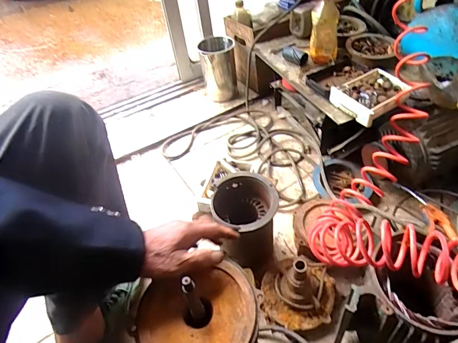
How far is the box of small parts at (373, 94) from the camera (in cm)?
85.7
